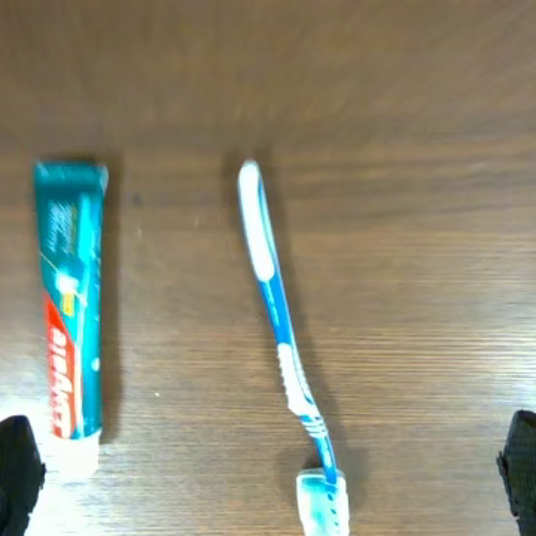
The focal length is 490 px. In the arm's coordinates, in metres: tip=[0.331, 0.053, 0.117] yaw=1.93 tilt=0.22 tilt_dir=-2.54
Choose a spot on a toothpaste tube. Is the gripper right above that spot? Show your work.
Toothpaste tube: pixel (70, 183)
Spot straight below the gripper: (287, 276)
Gap right in the picture ≈ -0.091 m
Gap up in the picture ≈ 0.039 m
Picture right, in the arm's axes = (cos(yaw), sin(yaw)) = (cos(1.93), sin(1.93)) = (-0.352, 0.936)
Picture up, in the arm's axes = (-sin(yaw), cos(yaw)) = (-0.936, -0.352)
Move = gap right × picture right + gap up × picture up = -0.091 × (-0.352, 0.936) + 0.039 × (-0.936, -0.352) = (-0.004, -0.099) m
New position = tip + move = (0.331, 0.053) + (-0.004, -0.099) = (0.327, -0.046) m
Length of the move = √((-0.004)² + (-0.099)²) = 0.099 m
Lined up (within 0.02 m)? 0.099 ≥ 0.02, so no
